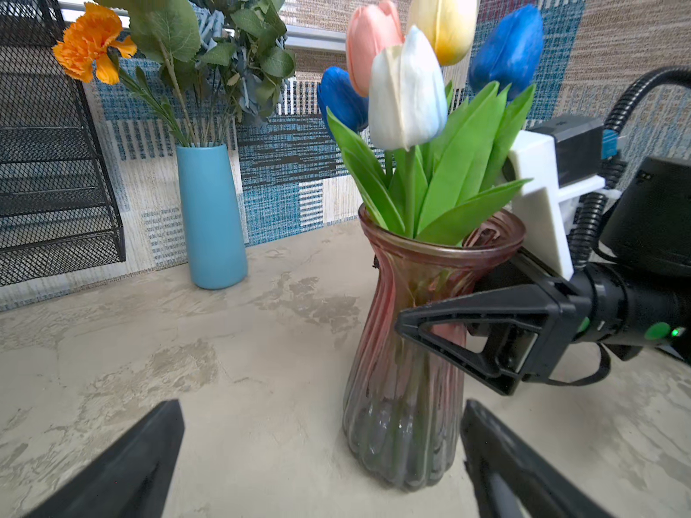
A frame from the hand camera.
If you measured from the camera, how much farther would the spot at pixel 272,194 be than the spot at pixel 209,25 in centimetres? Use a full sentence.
The front-to-back separation from the spot at pixel 209,25 back to the spot at pixel 272,194 is 31.9 centimetres.
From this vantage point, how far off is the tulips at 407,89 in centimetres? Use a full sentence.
The distance from the camera to the tulips at 407,89 is 12.0 centimetres.
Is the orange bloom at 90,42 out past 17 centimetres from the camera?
yes
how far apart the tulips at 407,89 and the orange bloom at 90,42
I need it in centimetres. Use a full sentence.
The real-world distance between the tulips at 407,89 and the orange bloom at 90,42 is approximately 33.4 centimetres.
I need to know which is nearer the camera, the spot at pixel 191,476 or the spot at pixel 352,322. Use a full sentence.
The spot at pixel 191,476 and the spot at pixel 352,322 differ in depth, and the closer of them is the spot at pixel 191,476.
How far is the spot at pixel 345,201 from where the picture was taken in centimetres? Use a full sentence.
The spot at pixel 345,201 appears at a camera distance of 80.6 centimetres.
